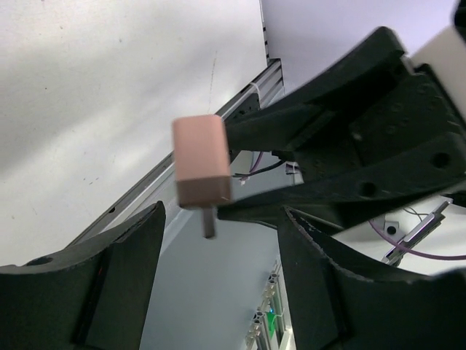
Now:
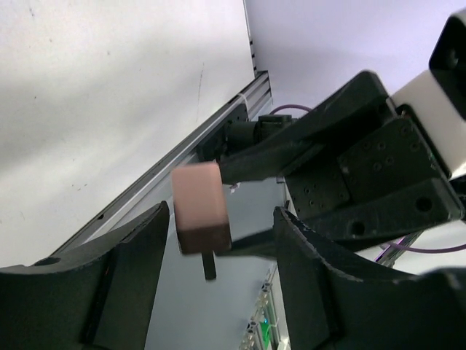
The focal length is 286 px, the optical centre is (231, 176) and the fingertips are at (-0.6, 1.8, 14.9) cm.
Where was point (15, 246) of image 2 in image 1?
[28, 242]
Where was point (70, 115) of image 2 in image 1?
[81, 106]
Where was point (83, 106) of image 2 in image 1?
[95, 96]
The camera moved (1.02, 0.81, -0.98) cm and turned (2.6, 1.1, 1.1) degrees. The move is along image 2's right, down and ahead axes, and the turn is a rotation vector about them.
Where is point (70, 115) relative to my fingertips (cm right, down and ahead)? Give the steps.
Same point in image 1: (81, 106)
Lens distortion: small
With the camera's turn undone = (81, 106) rotated by (-2.6, -1.1, -1.1) degrees = (74, 122)
Parallax in y = 122 - 115 = 7 px, too small to triangulate
Depth ~ 25.8 cm
Right of the camera ~ -14.8 cm
Down from the camera ~ -5.6 cm
From the fingertips = (right, down, depth) - fingertips = (-14.8, -5.6, 25.8) - (-0.6, 1.8, 14.9) = (-14.2, -7.4, 10.9) cm
Between the fingers? no
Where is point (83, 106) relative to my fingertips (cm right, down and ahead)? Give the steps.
Same point in image 1: (95, 96)
Lens distortion: small
With the camera's turn undone = (95, 96) rotated by (-2.6, -1.1, -1.1) degrees = (88, 112)
Parallax in y = 112 - 106 = 6 px, too small to triangulate
Depth ~ 27.0 cm
Right of the camera ~ -14.2 cm
Down from the camera ~ -6.7 cm
From the fingertips = (right, down, depth) - fingertips = (-14.2, -6.7, 27.0) - (-0.6, 1.8, 14.9) = (-13.6, -8.5, 12.1) cm
Between the fingers? no
